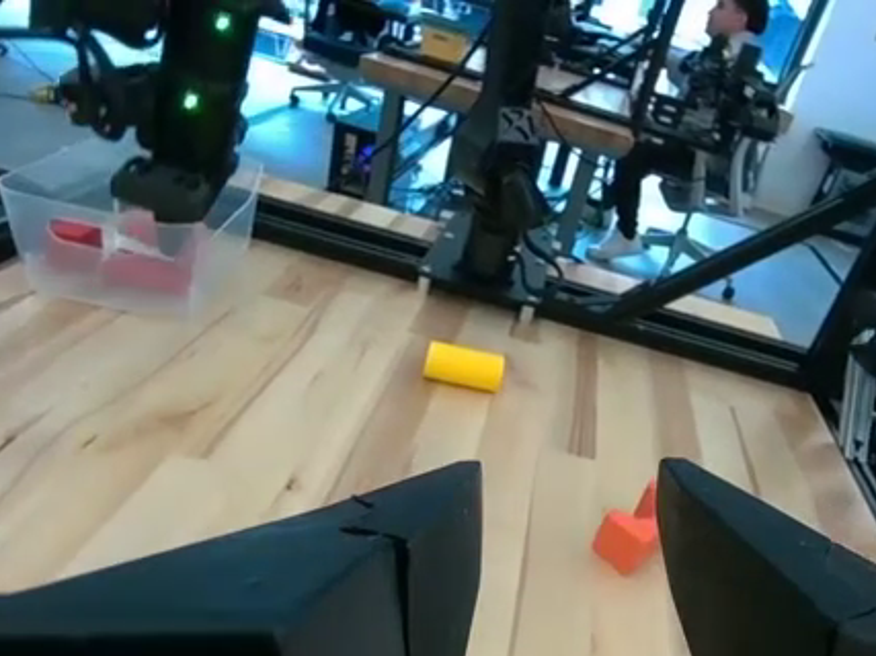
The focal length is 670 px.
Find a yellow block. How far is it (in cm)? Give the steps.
Pixel: (468, 367)
Edges: (425, 358), (504, 375)
Size in the image = √((504 − 425)² + (375 − 358)²) = 81 px
Real size ≈ 6.3 cm
Distance = focal length × real size ÷ size in the image = 670 × 6.3 ÷ 81 = 52.1 cm
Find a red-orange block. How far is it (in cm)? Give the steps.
Pixel: (628, 534)
Edges: (604, 520), (649, 557)
Size in the image = √((649 − 604)² + (557 − 520)²) = 58 px
Real size ≈ 3.4 cm
Distance = focal length × real size ÷ size in the image = 670 × 3.4 ÷ 58 = 39.3 cm
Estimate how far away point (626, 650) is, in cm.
35.8
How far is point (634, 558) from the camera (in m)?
0.401
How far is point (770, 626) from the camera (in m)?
0.069
